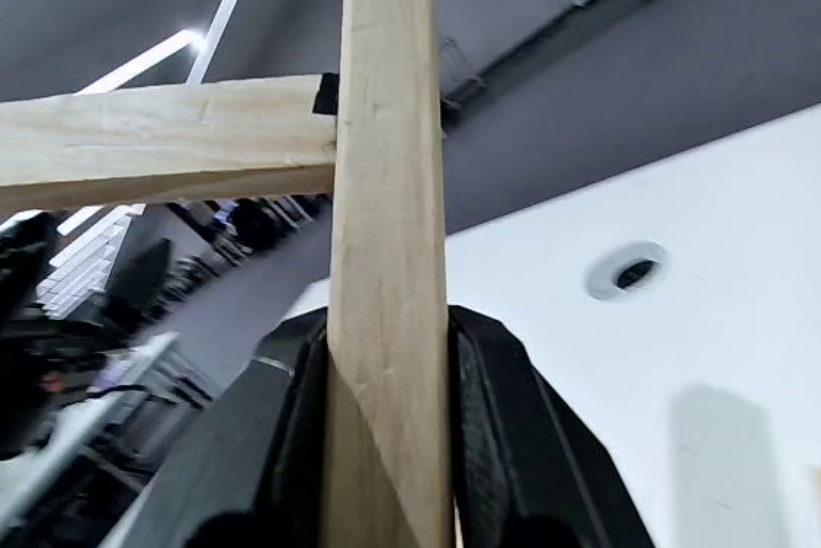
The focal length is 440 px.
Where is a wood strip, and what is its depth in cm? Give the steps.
Pixel: (227, 138)
Edge pixels: (128, 90), (135, 199)
Span in the image = √((135 - 128)² + (199 - 90)²) = 109 px
Physical span ≈ 2.8 cm
Distance from the camera = focal length · physical span / span in the image = 440 · 2.8 / 109 = 11.3 cm
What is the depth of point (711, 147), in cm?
35.6
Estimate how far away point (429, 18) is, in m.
0.100
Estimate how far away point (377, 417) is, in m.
0.069
